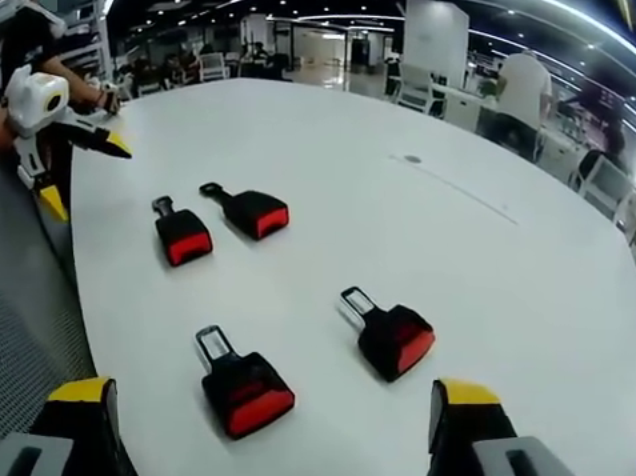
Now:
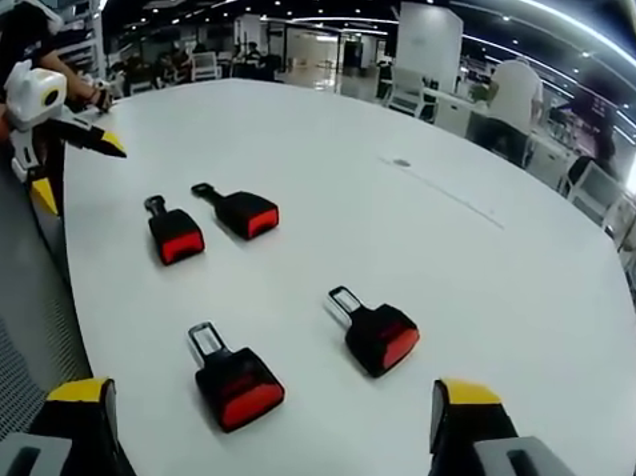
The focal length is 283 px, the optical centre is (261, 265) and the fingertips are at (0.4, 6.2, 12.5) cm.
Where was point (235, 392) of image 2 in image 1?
[243, 399]
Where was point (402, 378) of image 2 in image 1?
[416, 381]
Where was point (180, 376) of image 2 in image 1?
[187, 381]
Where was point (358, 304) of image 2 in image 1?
[371, 305]
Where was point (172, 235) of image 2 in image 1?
[180, 236]
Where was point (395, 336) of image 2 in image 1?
[410, 339]
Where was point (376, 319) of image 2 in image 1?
[390, 321]
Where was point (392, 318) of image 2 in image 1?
[407, 319]
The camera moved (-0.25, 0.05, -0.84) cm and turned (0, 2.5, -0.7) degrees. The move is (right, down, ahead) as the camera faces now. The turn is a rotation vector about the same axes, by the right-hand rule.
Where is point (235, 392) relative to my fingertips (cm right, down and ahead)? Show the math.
Same point in image 1: (243, 399)
Lens distortion: small
With the camera's turn undone = (243, 399) rotated by (0, -2.5, 0.7) degrees = (229, 399)
Shift in y = 399 - 392 = 7 px, too small to triangulate
Depth: about 17.2 cm
Right of the camera: about -1.7 cm
Down from the camera: about 8.4 cm
From the fingertips = (right, down, depth) - fingertips = (-1.7, 8.4, 17.2) - (0.4, 6.2, 12.5) = (-2.1, 2.2, 4.7) cm
If I closed now, would that point be between the fingertips? no
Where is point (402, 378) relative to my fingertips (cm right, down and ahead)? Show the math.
Same point in image 1: (416, 381)
Lens distortion: too large to triangulate
Depth: about 20.3 cm
Right of the camera: about 11.8 cm
Down from the camera: about 9.5 cm
From the fingertips = (right, down, depth) - fingertips = (11.8, 9.5, 20.3) - (0.4, 6.2, 12.5) = (11.4, 3.3, 7.8) cm
If I closed now, would that point be between the fingertips? no
